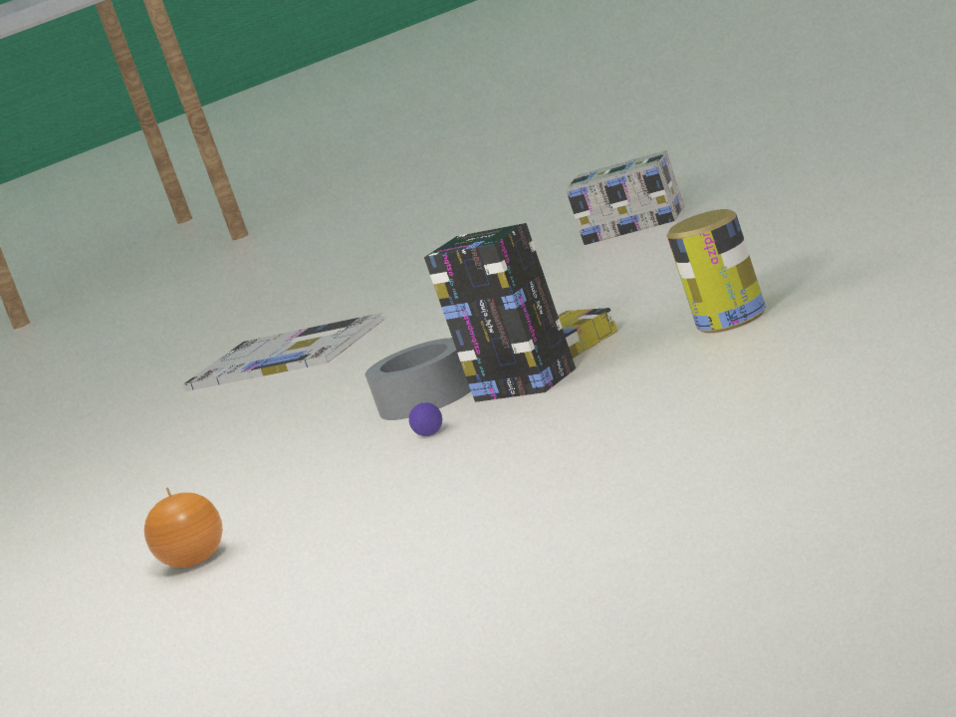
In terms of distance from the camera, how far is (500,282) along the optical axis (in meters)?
2.513

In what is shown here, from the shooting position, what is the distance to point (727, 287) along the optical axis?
2516mm

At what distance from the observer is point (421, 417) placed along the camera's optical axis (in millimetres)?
2509

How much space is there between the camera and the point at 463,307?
2.551 m

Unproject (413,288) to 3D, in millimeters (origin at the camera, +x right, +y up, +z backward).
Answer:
(-83, 91, -3226)

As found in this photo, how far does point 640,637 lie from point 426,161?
2.384m

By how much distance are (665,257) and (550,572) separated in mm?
964

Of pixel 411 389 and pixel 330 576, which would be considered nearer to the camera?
pixel 330 576

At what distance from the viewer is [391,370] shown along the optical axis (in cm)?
268.5

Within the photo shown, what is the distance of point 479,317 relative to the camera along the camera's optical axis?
8.350 ft

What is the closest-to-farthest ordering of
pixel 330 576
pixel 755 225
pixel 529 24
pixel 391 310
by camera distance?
pixel 330 576 → pixel 755 225 → pixel 391 310 → pixel 529 24

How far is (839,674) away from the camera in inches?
64.63

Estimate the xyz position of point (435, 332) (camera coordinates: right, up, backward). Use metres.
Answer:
(-0.050, 0.031, -2.952)

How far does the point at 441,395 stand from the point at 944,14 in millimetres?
1543

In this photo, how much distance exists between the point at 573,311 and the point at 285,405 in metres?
0.371

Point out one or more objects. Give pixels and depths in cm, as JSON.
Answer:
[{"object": "box", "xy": [500, 313], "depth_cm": 252.9}, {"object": "ball", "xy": [425, 419], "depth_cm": 250.9}]

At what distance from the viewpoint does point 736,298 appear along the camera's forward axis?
2520 millimetres

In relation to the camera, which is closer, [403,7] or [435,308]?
[435,308]
